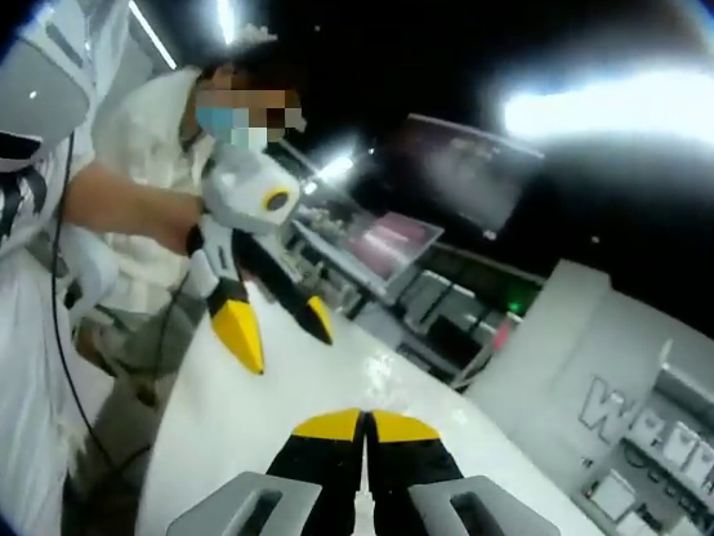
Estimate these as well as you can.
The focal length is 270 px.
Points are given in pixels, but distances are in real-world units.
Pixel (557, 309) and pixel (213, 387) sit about 3.037 meters from each other.
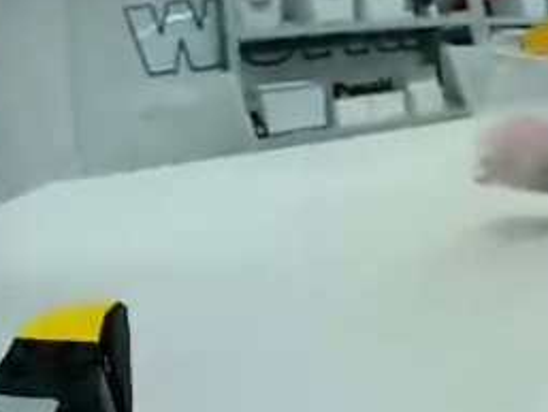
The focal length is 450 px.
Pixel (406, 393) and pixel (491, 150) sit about 0.189 meters from each other.
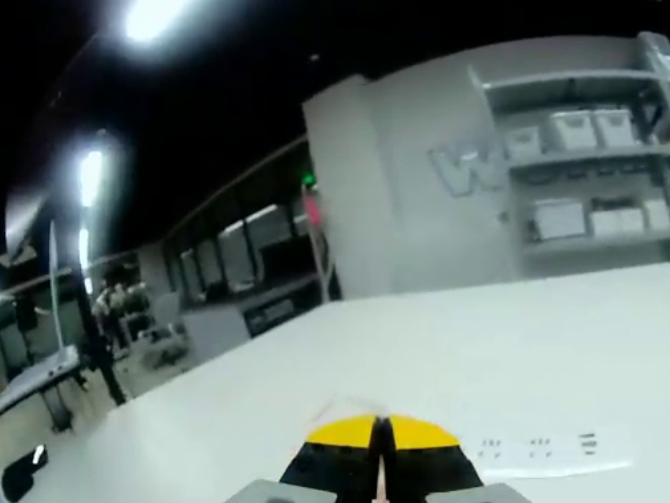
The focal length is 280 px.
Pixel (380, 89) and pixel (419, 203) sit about 1.195 meters from each other.
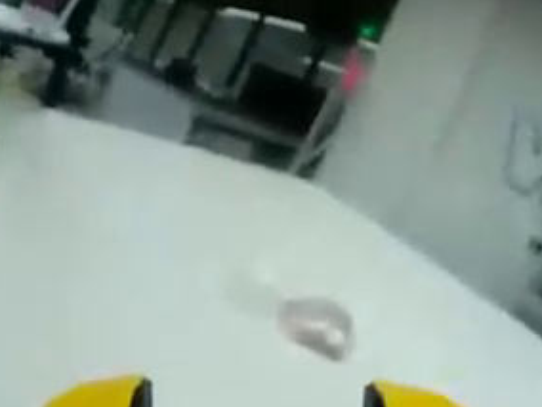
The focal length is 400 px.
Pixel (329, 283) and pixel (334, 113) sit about 2.391 meters from each other.
